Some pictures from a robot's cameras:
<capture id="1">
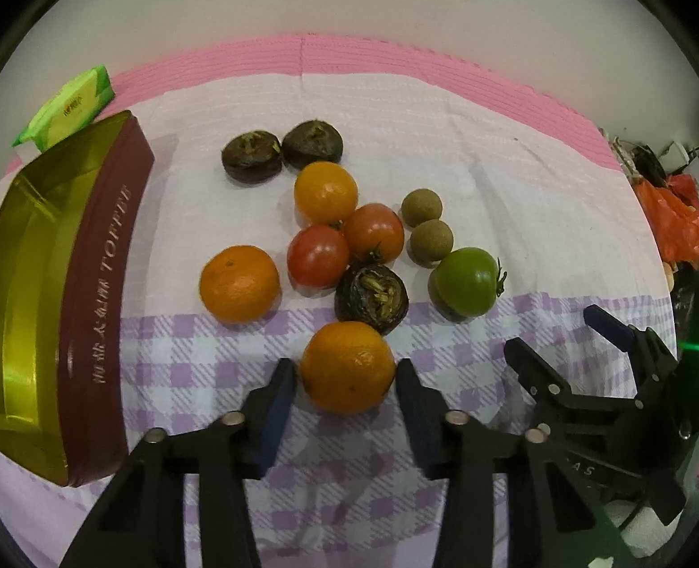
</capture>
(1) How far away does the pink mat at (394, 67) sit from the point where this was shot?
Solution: 9.7 inches
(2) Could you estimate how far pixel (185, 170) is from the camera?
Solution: 6.3 inches
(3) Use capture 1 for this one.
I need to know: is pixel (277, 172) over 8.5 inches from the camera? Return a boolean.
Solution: false
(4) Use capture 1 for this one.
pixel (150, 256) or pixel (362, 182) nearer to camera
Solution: pixel (150, 256)
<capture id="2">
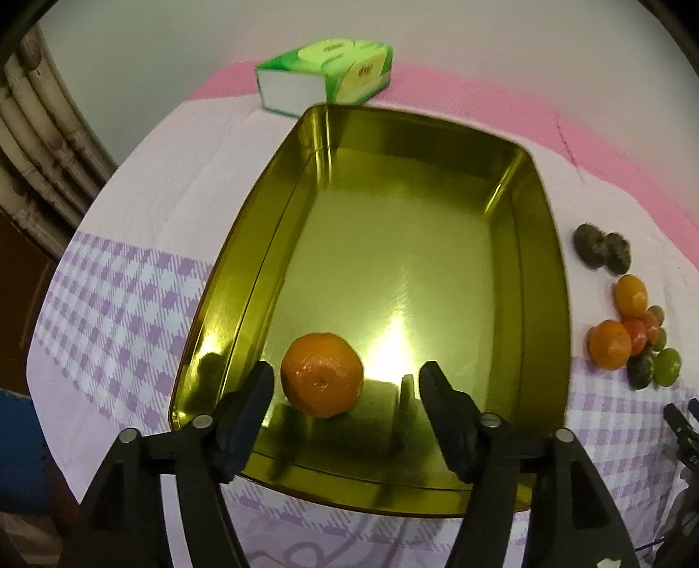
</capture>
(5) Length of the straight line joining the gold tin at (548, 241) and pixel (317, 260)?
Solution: 6.0 inches
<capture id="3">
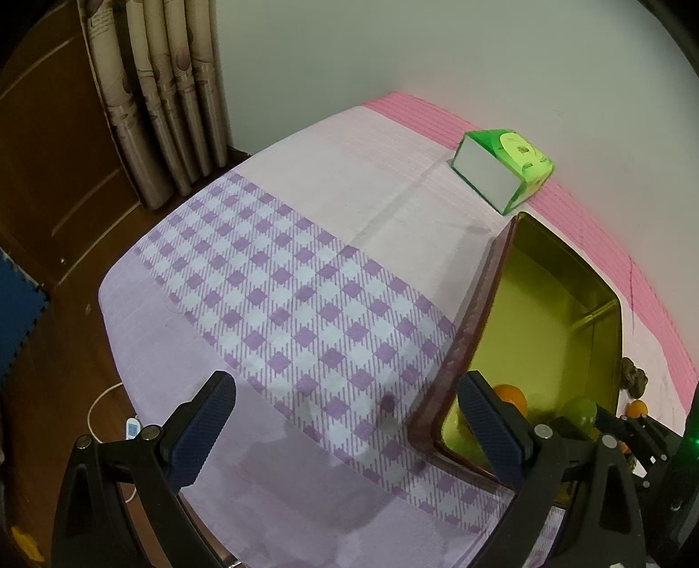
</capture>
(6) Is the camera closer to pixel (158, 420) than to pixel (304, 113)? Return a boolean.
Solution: true
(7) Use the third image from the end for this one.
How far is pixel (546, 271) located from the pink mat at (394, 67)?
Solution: 10.7 inches
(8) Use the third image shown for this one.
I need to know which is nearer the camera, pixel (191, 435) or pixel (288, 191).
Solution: pixel (191, 435)
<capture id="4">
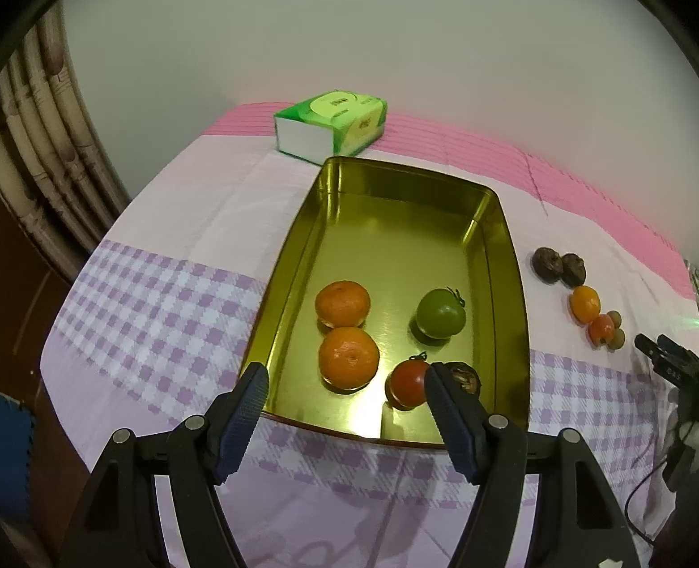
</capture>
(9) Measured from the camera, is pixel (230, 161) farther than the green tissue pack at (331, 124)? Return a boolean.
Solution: true
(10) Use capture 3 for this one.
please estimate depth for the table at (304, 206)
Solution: 10.1 inches
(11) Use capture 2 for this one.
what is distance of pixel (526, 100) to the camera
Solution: 11.7 inches
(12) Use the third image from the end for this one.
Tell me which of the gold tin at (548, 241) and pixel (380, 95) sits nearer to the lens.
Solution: the gold tin at (548, 241)
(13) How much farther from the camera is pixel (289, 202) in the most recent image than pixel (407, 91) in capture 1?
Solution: 2.5 inches
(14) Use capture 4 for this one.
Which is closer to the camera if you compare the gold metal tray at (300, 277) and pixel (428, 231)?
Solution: the gold metal tray at (300, 277)
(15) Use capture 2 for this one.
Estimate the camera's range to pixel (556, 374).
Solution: 4.5 inches
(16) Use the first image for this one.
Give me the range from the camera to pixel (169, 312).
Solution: 5.0 inches
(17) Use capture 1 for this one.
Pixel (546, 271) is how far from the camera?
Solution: 6.8 inches
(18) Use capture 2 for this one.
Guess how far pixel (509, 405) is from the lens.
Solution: 5.3 inches
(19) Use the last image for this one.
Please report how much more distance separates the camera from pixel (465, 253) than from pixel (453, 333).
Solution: 2.6 inches
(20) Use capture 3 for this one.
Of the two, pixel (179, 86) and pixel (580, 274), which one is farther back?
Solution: pixel (179, 86)
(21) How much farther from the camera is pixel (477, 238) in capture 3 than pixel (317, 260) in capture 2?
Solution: 3.7 inches
